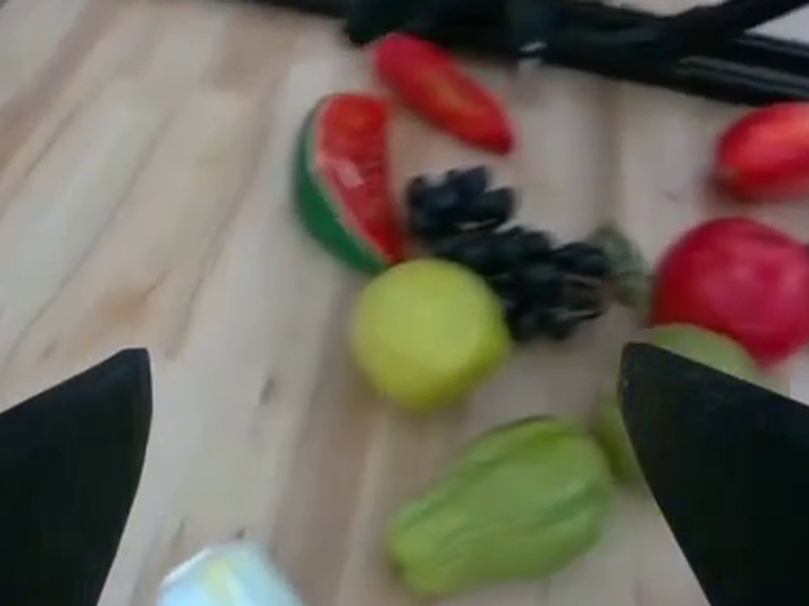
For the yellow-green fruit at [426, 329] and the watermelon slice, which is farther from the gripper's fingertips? The watermelon slice
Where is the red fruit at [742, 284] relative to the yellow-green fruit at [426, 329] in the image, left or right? Right
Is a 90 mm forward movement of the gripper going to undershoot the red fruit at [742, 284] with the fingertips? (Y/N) Y
